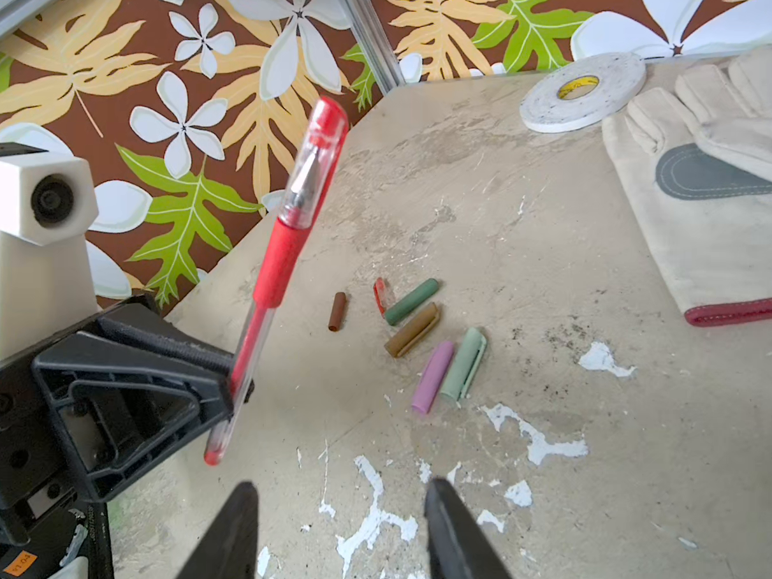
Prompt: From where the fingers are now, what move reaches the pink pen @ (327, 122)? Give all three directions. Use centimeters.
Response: left 0.3, up 6.7 and forward 5.6

